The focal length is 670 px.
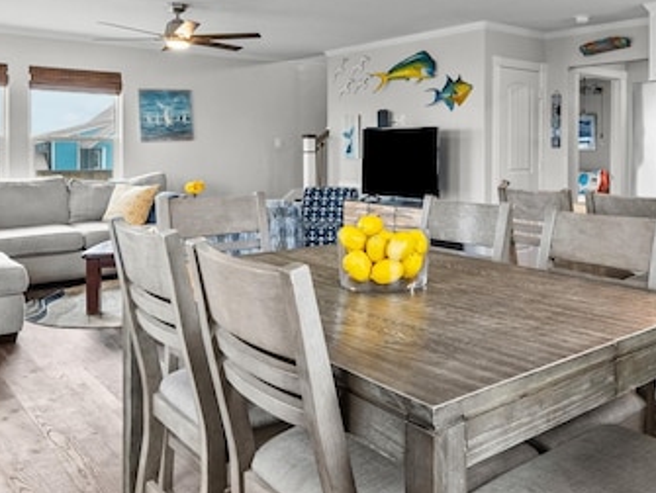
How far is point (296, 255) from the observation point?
7.48ft

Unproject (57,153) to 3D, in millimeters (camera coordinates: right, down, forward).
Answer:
(-2744, -1006, 7464)

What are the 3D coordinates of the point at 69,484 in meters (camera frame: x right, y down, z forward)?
(-0.88, 0.82, 2.70)

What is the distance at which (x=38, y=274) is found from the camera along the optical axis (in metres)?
6.24

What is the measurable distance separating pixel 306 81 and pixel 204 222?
270 inches

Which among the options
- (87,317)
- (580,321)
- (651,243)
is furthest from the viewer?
(87,317)

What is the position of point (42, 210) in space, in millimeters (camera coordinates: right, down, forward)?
(-2615, -383, 6833)

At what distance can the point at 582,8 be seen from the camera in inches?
197

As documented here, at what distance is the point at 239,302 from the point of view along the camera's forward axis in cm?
125

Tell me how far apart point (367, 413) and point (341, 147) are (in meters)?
6.61

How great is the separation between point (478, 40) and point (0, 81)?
4.64m

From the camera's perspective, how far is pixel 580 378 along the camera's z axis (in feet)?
3.93

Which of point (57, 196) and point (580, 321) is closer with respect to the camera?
point (580, 321)

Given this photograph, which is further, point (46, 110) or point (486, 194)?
point (46, 110)

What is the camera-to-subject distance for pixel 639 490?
1156 mm

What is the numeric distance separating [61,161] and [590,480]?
718 cm

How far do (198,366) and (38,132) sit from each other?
6.51 m

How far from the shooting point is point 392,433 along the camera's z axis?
45.4 inches

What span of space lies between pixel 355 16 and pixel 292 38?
138 cm

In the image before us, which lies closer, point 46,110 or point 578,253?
point 578,253

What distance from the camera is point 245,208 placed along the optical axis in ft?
8.62

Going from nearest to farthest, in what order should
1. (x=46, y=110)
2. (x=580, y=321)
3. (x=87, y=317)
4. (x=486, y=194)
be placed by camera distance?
(x=580, y=321) → (x=87, y=317) → (x=486, y=194) → (x=46, y=110)

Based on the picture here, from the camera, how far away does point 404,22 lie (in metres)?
5.84
